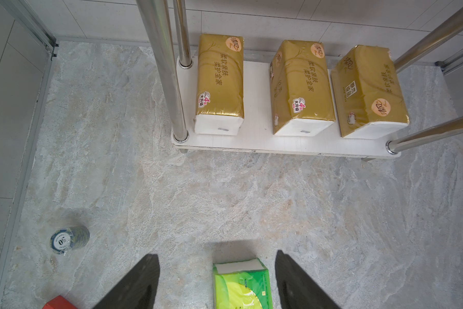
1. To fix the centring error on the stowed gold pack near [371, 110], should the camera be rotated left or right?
right
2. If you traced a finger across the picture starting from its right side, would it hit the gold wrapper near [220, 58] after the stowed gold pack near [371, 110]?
yes
